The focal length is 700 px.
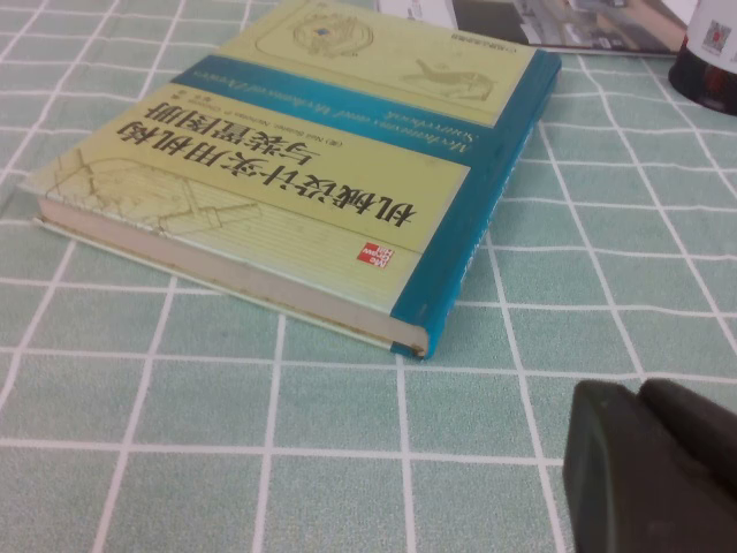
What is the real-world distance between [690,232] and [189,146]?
9.84 inches

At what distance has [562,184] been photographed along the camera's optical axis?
37.3cm

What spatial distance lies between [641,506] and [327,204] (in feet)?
0.82

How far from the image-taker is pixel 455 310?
29.4cm

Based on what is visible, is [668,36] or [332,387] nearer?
[332,387]

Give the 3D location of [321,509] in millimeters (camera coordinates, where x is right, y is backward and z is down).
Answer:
(-12, -222, 71)

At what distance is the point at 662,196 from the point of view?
1.217 feet

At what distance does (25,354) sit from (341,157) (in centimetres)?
16.5

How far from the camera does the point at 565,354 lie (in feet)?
0.92

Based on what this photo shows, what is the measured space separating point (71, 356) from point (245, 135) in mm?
144

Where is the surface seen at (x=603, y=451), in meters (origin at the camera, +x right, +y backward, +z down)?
(0.032, -0.094, 0.022)

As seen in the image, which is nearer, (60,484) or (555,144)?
(60,484)

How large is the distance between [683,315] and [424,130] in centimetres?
15.5

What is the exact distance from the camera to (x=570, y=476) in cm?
11.9

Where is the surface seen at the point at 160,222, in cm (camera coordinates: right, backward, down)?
(-8.4, -29.5, -2.6)

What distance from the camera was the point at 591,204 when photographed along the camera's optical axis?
1.182ft

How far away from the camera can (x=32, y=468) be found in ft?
0.75

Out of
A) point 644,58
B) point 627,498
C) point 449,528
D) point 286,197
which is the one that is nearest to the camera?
point 627,498

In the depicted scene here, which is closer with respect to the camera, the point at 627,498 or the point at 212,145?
the point at 627,498

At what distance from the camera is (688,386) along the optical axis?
10.69 inches

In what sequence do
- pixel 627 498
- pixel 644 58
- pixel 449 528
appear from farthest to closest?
pixel 644 58, pixel 449 528, pixel 627 498

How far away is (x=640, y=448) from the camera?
0.09 metres

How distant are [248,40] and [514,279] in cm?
23.7
